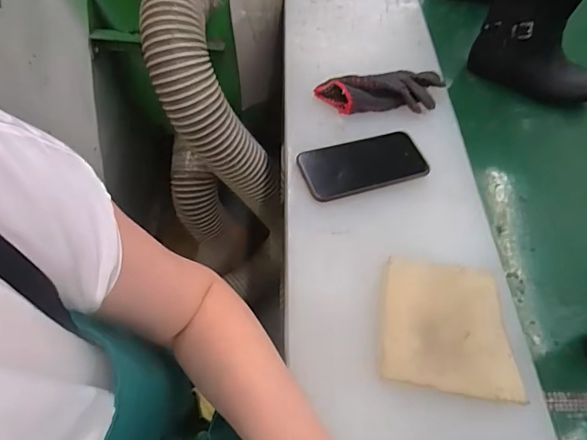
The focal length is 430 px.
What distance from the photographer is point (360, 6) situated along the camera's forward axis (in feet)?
2.410

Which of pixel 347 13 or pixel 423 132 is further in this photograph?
pixel 347 13

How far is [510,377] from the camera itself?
40.9 centimetres

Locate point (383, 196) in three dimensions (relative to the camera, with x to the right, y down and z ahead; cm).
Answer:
(10.8, -2.9, 52.2)

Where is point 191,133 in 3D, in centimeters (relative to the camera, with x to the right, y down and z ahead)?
(-18.2, -15.4, 76.8)

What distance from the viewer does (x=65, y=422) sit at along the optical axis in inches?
8.61

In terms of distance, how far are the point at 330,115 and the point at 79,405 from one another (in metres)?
0.461

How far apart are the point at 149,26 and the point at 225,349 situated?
573 mm

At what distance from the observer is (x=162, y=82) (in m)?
0.715

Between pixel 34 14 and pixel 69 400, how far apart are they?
893 millimetres

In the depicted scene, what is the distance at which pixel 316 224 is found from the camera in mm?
489

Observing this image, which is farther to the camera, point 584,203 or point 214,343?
point 584,203

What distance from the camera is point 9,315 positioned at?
0.201 metres

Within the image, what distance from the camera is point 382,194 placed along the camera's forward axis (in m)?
0.523

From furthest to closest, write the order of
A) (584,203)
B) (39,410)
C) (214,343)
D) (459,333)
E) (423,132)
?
(584,203) > (423,132) > (459,333) > (214,343) > (39,410)

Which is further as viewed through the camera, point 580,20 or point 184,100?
point 580,20

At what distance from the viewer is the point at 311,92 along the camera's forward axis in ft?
1.975

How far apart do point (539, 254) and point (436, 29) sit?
1.822 ft

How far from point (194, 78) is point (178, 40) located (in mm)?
62

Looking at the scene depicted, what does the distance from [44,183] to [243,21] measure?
69.4cm

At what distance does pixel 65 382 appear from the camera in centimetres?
22.5

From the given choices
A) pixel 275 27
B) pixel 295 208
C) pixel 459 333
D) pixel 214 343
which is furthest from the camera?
pixel 275 27

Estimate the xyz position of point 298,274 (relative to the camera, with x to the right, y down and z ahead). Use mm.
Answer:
(5, 57, 453)
